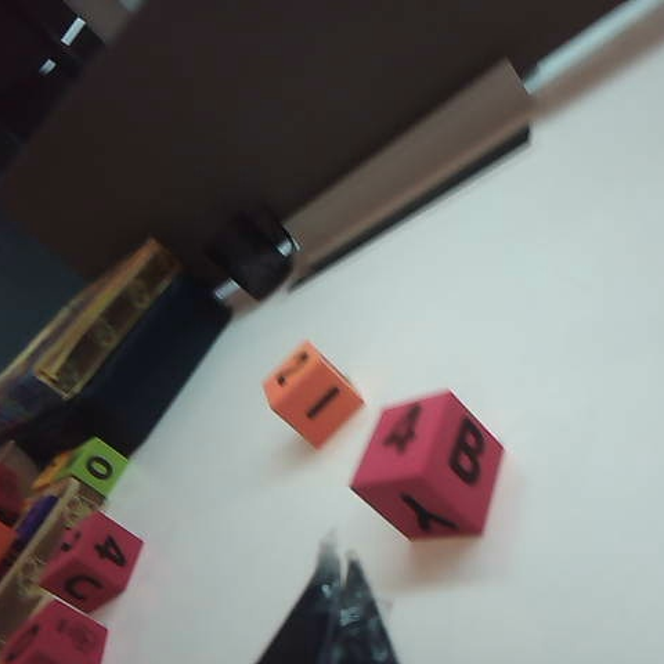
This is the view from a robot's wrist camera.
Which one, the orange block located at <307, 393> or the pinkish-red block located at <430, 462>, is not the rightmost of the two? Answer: The orange block
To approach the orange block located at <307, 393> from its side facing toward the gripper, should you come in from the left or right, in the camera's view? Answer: Right
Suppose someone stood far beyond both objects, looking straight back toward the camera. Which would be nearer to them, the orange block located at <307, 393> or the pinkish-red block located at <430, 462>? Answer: The orange block
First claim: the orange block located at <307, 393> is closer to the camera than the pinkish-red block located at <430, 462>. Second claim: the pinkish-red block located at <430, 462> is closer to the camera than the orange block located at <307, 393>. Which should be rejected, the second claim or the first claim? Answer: The first claim
